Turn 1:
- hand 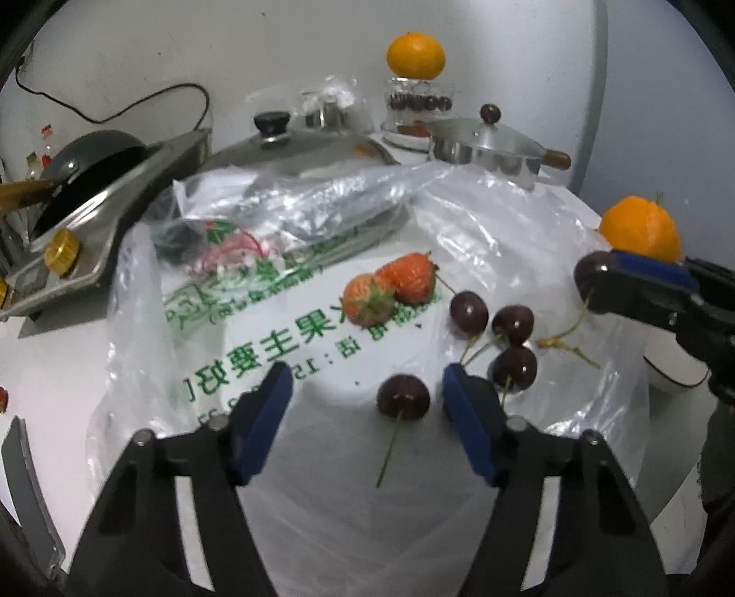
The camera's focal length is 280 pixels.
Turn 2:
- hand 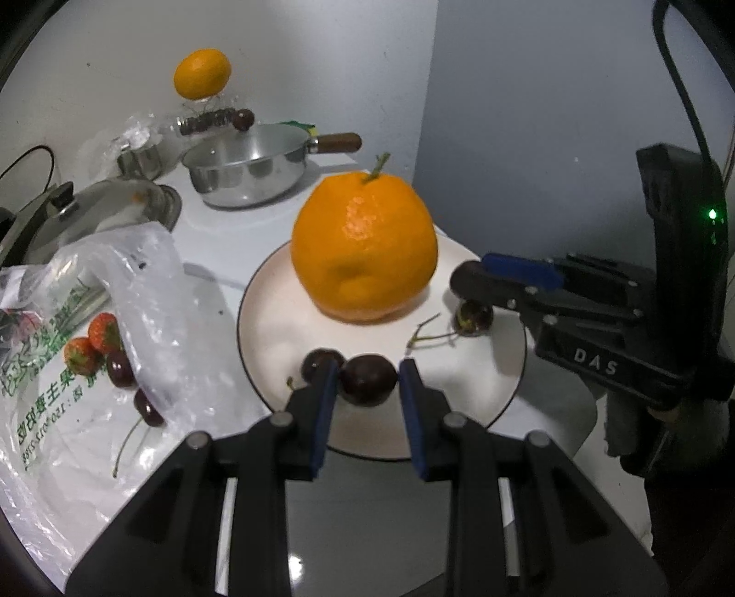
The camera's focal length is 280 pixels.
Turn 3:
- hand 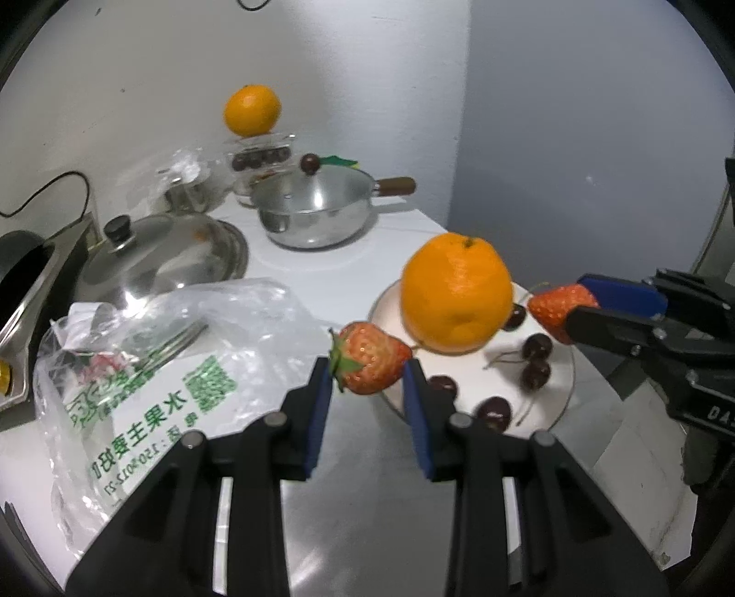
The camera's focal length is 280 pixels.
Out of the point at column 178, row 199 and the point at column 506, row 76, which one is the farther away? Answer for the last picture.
point at column 178, row 199
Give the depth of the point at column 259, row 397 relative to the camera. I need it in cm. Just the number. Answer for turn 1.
8.8
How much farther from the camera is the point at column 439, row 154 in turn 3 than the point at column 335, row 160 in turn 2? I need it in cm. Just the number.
31.0
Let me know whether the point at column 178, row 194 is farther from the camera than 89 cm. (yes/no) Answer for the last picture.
No.
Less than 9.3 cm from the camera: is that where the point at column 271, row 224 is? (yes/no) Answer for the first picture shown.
No.
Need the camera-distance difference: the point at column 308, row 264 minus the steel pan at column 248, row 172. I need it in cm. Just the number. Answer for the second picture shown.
-10.4
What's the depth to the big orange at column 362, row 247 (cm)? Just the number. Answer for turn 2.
14.0
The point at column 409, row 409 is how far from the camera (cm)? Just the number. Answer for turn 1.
12.3
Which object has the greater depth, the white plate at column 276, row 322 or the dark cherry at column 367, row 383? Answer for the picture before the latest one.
white plate
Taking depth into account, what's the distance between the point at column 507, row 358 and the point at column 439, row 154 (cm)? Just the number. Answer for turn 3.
68.7
